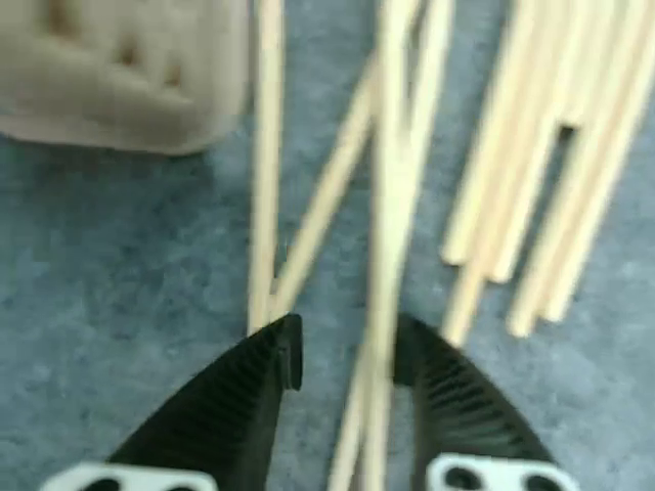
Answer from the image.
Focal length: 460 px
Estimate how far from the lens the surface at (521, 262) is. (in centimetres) About 12.6 centimetres.
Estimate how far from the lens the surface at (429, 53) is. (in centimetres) About 11.8 centimetres.
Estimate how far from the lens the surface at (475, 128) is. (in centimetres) About 12.2 centimetres.
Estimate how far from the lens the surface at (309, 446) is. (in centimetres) About 13.9 centimetres.
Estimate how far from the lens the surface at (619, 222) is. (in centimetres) About 12.2 centimetres.
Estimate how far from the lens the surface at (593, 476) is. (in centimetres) About 13.5 centimetres.
